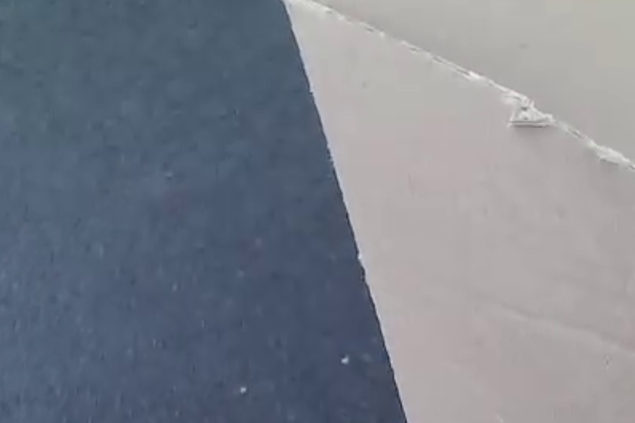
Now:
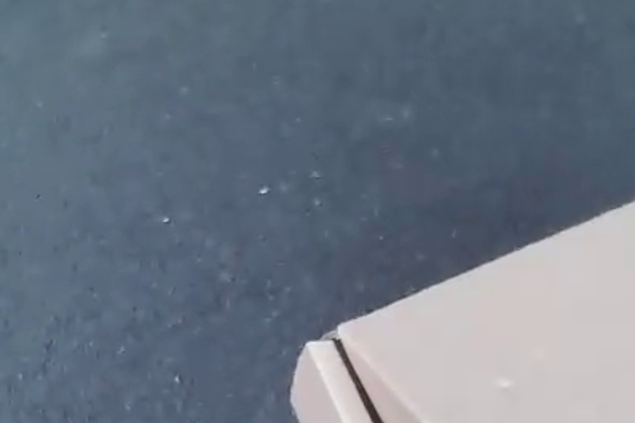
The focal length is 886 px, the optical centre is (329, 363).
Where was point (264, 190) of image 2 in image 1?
[345, 360]
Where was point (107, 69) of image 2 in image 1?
[173, 214]
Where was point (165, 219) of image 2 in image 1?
[242, 389]
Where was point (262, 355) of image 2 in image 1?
out of view
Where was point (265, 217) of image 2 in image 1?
[347, 389]
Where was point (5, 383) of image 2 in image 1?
out of view
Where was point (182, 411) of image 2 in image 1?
out of view
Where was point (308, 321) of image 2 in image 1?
out of view
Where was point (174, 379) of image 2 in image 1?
out of view
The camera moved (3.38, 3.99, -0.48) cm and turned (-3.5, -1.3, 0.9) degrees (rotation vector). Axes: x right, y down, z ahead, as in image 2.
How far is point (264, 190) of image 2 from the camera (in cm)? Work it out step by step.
Same point in image 1: (345, 360)
Lens distortion: small
Without the rotation = (345, 360) rotated by (3.5, 1.3, -0.9) degrees = (365, 305)
Disparity in y = 305 - 190 = 115 px
Pixels from centre = 305 - 363 = -58 px
Depth = (focal length * move down - pixels from centre * move ahead) / disparity = (886 * 3.99 - (-58) * (-0.48)) / 115 = (3535.14 - 27.84) / 115 = 3507.3 / 115 = 30.5 cm
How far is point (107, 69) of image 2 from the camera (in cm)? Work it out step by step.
Same point in image 1: (173, 214)
Lens distortion: too large to triangulate
Depth by eye: about 30.1 cm
